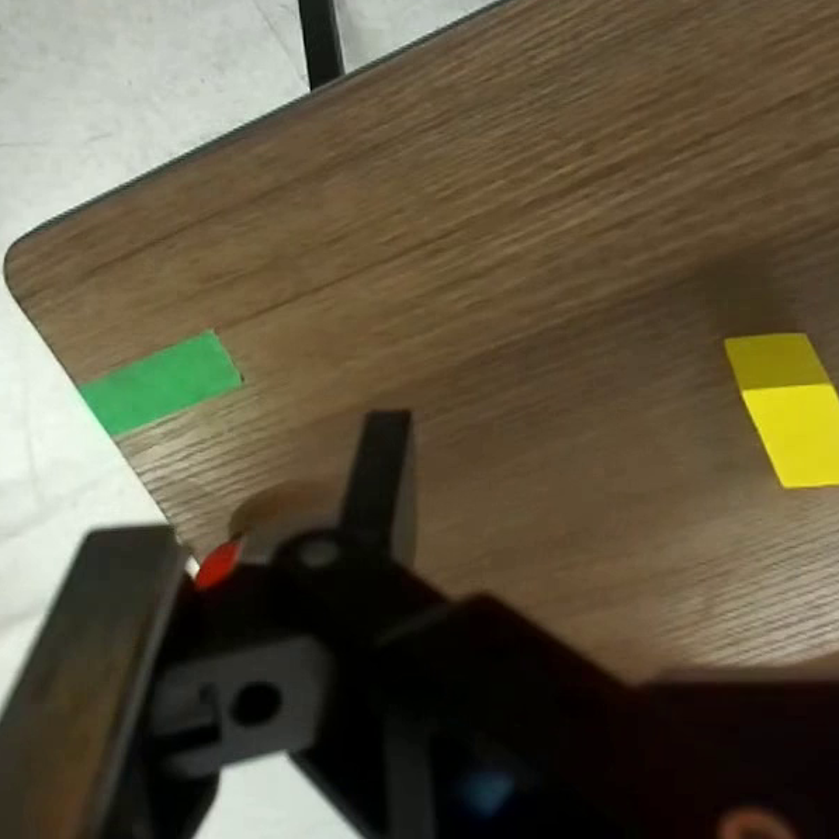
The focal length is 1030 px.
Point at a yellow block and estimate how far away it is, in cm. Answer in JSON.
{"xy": [786, 387], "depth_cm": 32.1}
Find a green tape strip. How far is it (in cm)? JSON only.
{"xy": [180, 377], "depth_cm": 37.6}
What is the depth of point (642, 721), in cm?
8.1
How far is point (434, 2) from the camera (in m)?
0.99
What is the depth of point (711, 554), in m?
0.39
